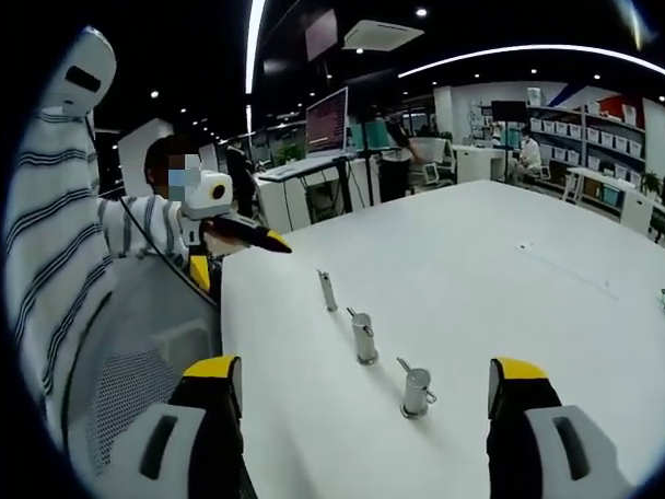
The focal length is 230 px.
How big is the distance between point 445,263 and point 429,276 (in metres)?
0.052

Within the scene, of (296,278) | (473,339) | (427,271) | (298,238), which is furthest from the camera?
(298,238)

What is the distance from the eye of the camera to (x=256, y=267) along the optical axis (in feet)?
1.687

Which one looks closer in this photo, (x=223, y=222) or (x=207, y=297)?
(x=223, y=222)

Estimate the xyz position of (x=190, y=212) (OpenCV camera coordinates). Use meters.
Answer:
(-0.199, -0.053, 0.279)

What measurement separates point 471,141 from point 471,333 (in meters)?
6.069

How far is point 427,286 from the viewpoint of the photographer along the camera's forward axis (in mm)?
341

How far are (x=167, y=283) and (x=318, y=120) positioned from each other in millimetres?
806

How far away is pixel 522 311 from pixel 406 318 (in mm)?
175

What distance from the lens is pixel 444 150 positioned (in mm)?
3065

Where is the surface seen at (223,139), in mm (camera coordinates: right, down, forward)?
(-2861, -2841, 5060)

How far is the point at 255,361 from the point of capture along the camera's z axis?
0.269 meters

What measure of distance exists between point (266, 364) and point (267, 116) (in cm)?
610.9

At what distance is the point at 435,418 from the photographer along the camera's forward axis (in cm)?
15.9

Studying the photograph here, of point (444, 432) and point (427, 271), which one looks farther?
point (427, 271)

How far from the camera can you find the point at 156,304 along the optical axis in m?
0.277

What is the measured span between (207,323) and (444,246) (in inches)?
18.91

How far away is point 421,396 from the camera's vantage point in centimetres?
15.2

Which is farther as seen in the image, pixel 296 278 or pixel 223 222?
pixel 296 278

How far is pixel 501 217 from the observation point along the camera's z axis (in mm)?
521

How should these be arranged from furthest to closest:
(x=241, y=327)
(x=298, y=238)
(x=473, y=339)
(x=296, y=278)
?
1. (x=298, y=238)
2. (x=296, y=278)
3. (x=241, y=327)
4. (x=473, y=339)

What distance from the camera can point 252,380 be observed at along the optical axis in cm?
24.2

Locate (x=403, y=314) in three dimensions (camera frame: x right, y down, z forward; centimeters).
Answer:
(9.6, 8.9, 30.0)
